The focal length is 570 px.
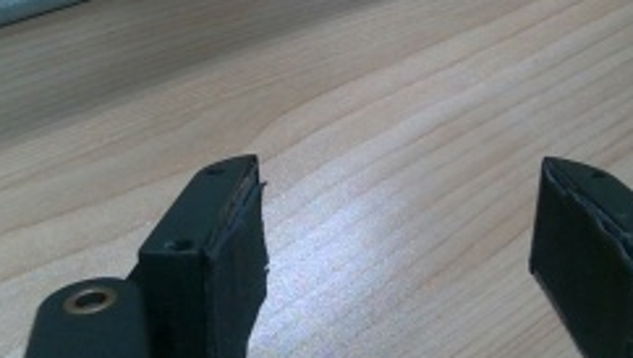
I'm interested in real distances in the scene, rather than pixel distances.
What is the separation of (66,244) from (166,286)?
8.8 cm

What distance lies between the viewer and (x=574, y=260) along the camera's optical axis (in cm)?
9.3

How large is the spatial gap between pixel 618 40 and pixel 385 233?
14.3 cm

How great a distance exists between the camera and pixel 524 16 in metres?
0.229

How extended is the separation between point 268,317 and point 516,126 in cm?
11.1

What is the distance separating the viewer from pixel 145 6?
0.664ft

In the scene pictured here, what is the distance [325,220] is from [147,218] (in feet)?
0.164

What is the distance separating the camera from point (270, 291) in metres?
0.155

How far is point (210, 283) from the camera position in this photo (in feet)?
0.260

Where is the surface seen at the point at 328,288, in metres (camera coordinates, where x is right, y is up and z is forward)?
(0.004, -0.031, 0.157)

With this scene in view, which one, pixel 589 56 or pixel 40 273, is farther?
pixel 589 56

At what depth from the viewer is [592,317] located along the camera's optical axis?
87 millimetres

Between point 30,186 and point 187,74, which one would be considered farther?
point 187,74

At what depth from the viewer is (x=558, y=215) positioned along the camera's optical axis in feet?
0.328

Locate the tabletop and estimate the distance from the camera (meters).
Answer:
(464,92), 0.202 meters

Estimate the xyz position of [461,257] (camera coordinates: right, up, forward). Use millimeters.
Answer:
(44, -24, 167)

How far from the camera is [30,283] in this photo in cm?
14.8

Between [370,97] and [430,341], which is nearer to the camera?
[430,341]
